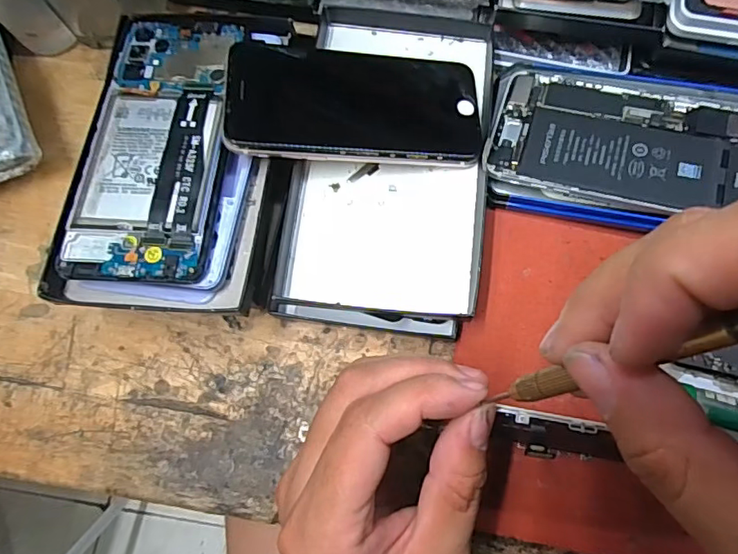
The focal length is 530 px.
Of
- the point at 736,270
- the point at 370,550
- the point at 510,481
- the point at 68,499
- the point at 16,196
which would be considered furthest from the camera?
the point at 68,499

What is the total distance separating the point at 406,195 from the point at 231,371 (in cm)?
13.6

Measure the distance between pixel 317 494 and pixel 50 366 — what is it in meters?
0.199

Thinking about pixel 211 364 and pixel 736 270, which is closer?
pixel 736 270

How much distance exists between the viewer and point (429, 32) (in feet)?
1.043

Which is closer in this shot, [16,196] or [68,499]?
[16,196]

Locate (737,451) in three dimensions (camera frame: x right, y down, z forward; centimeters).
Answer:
(8.3, 4.0, 11.1)

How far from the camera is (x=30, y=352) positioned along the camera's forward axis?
0.309 metres

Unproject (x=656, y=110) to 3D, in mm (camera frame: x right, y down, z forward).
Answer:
(169, -97, 289)

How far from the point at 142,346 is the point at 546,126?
261 mm

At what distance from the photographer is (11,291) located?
31.9 cm

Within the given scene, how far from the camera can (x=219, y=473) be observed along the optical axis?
286 millimetres

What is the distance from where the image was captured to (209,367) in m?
0.301

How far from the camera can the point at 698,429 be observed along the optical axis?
0.112m

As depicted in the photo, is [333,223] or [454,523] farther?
[333,223]

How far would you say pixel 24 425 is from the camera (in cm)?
29.9

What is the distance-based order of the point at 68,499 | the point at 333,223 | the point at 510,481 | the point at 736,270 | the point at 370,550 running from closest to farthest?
the point at 736,270, the point at 370,550, the point at 510,481, the point at 333,223, the point at 68,499

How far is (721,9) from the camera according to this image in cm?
25.8

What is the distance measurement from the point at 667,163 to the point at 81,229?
1.011 ft

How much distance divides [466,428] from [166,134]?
213mm

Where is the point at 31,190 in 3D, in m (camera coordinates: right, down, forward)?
(-0.196, -0.051, 0.336)

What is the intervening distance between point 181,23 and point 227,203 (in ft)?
0.379

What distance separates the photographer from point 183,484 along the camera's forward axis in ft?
0.939
